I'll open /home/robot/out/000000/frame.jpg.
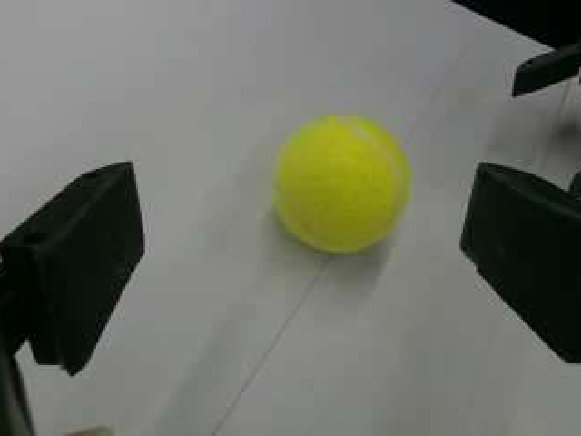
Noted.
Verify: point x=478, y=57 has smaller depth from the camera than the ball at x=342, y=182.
no

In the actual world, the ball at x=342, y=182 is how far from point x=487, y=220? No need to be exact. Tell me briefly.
It's about 8cm.

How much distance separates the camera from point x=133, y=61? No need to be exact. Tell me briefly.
Close to 26cm.

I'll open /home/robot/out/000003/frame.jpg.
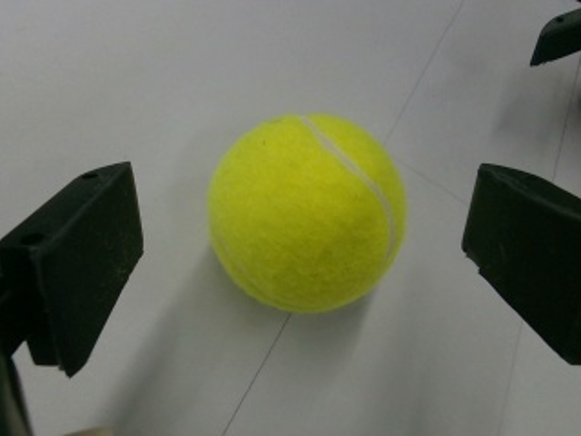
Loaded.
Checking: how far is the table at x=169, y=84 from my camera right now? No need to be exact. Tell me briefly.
Roughly 19cm.

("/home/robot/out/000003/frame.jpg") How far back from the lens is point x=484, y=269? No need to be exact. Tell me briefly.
Point x=484, y=269 sits about 10cm away.

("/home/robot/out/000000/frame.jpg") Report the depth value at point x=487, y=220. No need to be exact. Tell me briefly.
9cm or so.

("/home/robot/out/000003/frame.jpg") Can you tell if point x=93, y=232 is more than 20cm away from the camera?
no

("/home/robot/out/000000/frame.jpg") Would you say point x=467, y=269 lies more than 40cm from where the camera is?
no

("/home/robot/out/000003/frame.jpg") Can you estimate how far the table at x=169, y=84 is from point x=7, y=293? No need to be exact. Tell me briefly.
About 15cm.

